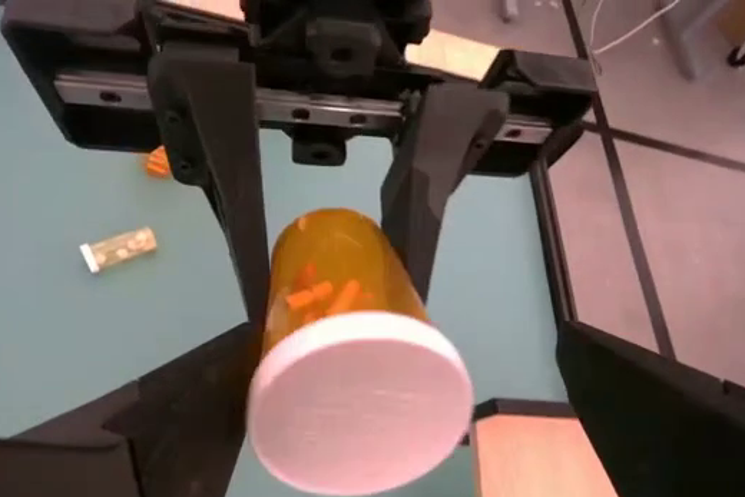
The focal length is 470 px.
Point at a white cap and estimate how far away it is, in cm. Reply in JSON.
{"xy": [360, 398], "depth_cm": 8.1}
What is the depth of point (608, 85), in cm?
236.4
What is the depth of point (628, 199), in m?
2.019
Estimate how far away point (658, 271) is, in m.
1.887
